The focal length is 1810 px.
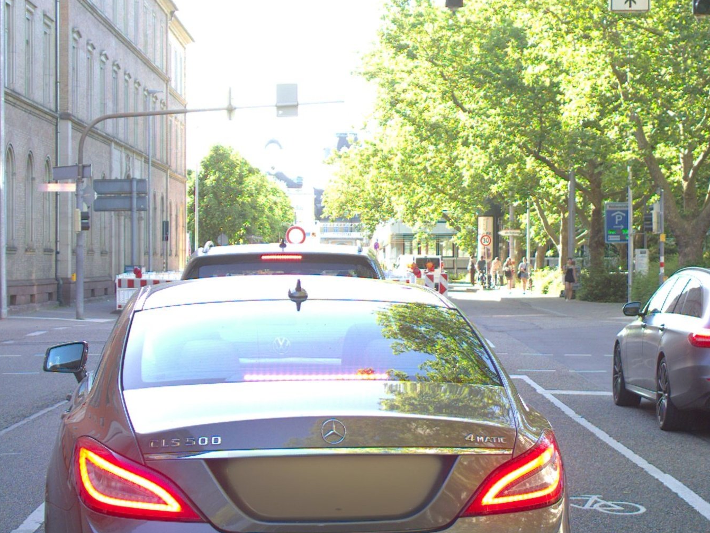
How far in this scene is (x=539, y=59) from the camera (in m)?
66.5

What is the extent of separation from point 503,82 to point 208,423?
204ft

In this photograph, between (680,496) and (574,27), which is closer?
(680,496)

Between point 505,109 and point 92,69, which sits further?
point 505,109

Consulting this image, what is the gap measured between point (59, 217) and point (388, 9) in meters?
21.4

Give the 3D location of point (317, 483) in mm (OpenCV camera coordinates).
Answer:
(-118, 685, 5765)

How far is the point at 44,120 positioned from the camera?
51726 mm

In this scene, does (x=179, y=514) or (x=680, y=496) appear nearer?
(x=179, y=514)

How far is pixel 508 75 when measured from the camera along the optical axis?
6677 cm

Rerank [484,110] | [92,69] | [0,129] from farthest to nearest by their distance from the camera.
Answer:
[484,110] > [92,69] > [0,129]

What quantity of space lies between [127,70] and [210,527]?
6175 centimetres

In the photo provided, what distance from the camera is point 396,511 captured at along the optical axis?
5.73 metres

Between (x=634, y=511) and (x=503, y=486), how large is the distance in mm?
5409

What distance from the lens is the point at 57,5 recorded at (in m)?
54.1

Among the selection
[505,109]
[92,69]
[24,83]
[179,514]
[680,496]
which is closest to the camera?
[179,514]

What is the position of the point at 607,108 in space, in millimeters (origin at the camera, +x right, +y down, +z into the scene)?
(7613, -4752, 54837)

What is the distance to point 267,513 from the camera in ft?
18.8

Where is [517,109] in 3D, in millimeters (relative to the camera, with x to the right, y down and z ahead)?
(5886, -5641, 65772)

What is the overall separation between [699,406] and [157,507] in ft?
34.9

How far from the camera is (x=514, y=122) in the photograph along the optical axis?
233ft

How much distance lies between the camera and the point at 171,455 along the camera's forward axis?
18.8 ft

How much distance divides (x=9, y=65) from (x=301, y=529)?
42.6 metres

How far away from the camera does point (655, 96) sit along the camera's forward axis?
5452cm
